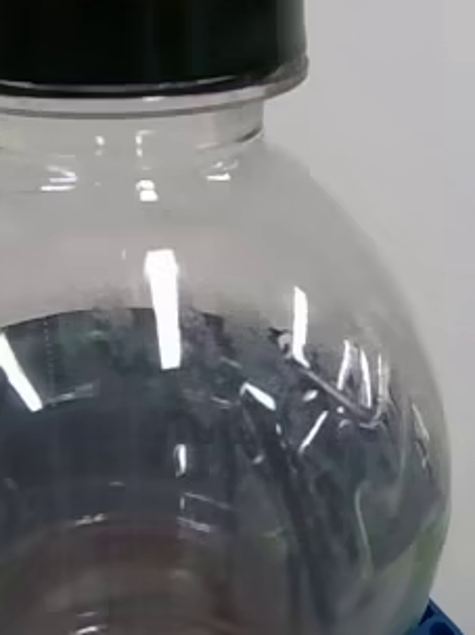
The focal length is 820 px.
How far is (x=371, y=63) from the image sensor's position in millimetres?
283

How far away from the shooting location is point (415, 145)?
292mm

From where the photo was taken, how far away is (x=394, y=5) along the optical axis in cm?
28.1

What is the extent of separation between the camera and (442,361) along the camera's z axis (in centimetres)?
32.1

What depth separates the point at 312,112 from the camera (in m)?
0.281

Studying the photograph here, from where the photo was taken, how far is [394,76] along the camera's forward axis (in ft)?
0.939

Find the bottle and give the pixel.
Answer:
(126, 480)

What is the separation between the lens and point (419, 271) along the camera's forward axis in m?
0.306
